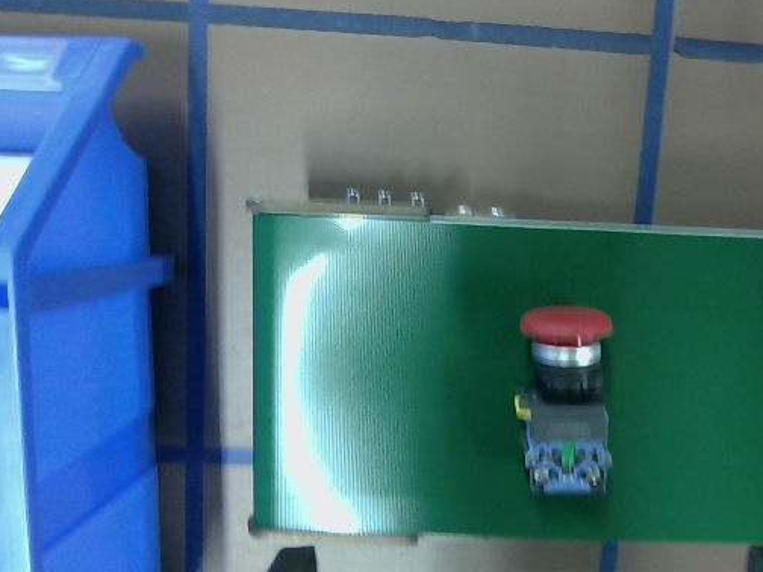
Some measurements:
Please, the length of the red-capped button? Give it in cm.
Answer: 4.0 centimetres
